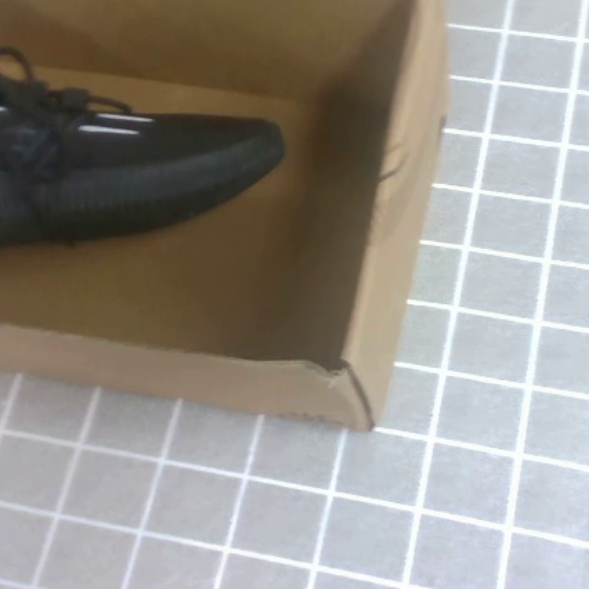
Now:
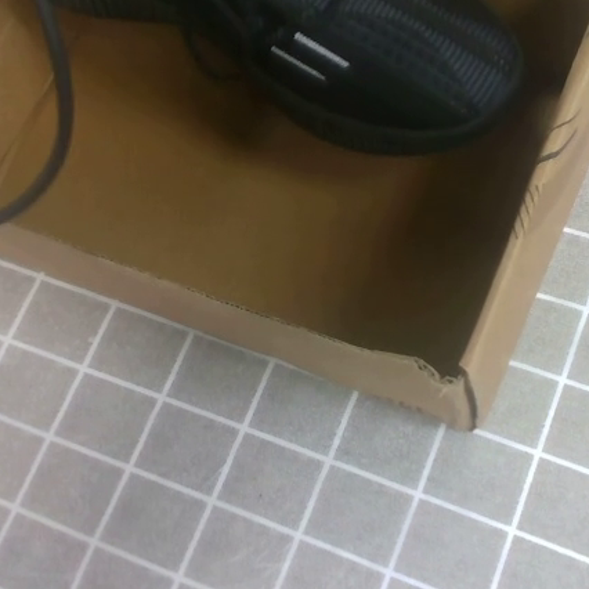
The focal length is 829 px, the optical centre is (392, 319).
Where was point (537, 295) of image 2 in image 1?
[408, 301]
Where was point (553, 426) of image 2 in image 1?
[441, 413]
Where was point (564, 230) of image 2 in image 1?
[424, 242]
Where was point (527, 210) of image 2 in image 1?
[377, 222]
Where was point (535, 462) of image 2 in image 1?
[430, 447]
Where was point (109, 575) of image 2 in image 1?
out of view
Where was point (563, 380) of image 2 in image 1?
[443, 372]
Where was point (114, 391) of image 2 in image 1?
[32, 448]
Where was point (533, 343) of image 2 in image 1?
[412, 344]
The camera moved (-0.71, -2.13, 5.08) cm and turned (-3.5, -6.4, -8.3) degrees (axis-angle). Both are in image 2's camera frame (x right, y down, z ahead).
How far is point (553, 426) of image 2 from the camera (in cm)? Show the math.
Same point in image 1: (441, 413)
Lens distortion: small
Without the rotation = (441, 413) rotated by (3.5, 6.4, 8.3) degrees = (524, 376)
Shift in y = 376 − 426 = -50 px
Pixels from centre = 376 − 319 = 57 px
Depth = (focal length × move down − pixels from centre × move ahead) ÷ shift = (829 × (-2.13) − 57 × 5.08) ÷ (-50) = (-1765.77 − 289.56) ÷ (-50) = -2055.33 ÷ (-50) = 41.1 cm
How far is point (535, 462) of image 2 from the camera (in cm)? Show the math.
Same point in image 1: (430, 447)
Lens distortion: small
Without the rotation = (430, 447) rotated by (3.5, 6.4, 8.3) degrees = (507, 408)
Shift in y = 408 − 462 = -54 px
Pixels from centre = 408 − 319 = 89 px
Depth = (focal length × move down − pixels from centre × move ahead) ÷ shift = (829 × (-2.13) − 89 × 5.08) ÷ (-54) = (-1765.77 − 452.12) ÷ (-54) = -2217.89 ÷ (-54) = 41.1 cm
